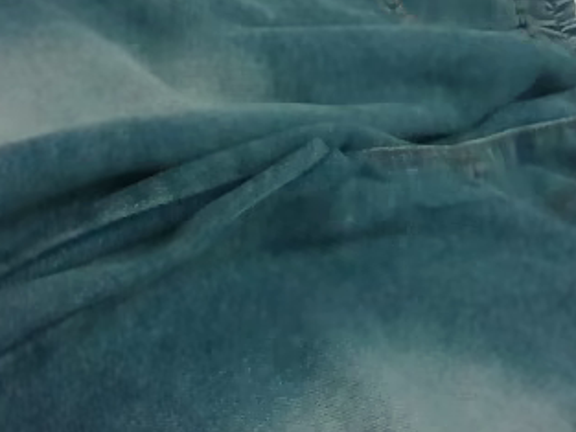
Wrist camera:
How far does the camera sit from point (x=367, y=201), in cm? Roughly 35.4cm from the viewpoint.
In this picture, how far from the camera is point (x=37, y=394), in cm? The camera is 24.9cm from point (x=37, y=394).
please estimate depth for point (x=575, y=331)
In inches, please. It's 14.8in away.
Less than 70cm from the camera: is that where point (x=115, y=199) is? yes
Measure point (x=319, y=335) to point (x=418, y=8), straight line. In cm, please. About 24.2cm.
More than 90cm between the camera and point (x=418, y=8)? no
